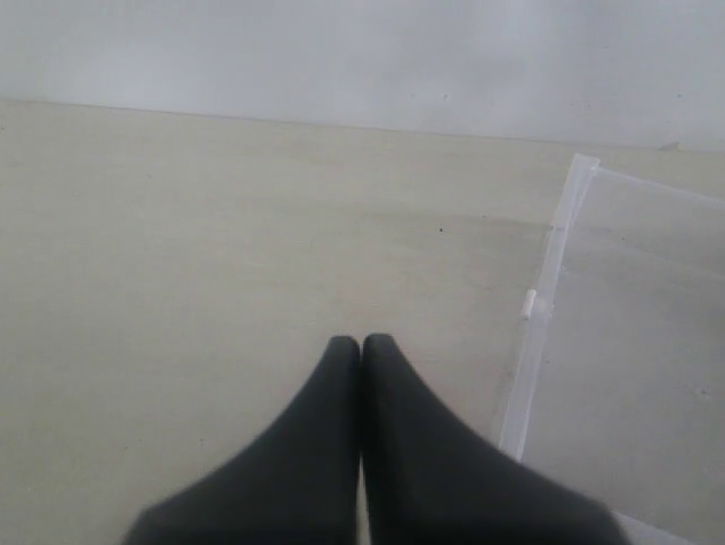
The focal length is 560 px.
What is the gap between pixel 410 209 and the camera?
430 mm

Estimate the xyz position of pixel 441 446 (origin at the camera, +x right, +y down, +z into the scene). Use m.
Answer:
(0.010, 0.023, 0.075)

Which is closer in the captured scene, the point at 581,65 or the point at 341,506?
the point at 341,506

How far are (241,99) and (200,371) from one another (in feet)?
1.001

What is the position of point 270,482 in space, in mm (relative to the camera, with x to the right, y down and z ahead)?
(-10, 23, 64)

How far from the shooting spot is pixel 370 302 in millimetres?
343

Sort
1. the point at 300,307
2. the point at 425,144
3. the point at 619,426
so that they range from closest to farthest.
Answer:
the point at 619,426
the point at 300,307
the point at 425,144

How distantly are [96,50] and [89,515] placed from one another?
417 millimetres

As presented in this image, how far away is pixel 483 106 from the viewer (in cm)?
49.4

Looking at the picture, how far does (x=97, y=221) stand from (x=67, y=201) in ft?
0.123

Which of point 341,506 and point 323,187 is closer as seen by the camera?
point 341,506

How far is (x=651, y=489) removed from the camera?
0.840ft

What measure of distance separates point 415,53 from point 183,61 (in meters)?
0.205

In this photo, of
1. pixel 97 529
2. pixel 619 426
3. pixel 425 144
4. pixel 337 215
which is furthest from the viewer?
pixel 425 144

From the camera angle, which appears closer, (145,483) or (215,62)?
(145,483)

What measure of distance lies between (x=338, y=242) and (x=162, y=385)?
158 millimetres

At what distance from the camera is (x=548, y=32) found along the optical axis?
0.451m

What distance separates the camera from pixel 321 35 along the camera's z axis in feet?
1.537

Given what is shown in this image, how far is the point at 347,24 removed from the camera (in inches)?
18.10

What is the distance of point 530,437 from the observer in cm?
27.3

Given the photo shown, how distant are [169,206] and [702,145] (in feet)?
1.496

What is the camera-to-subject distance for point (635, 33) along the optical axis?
0.446 meters

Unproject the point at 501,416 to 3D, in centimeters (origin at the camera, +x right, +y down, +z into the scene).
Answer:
(6.8, 7.0, 28.0)
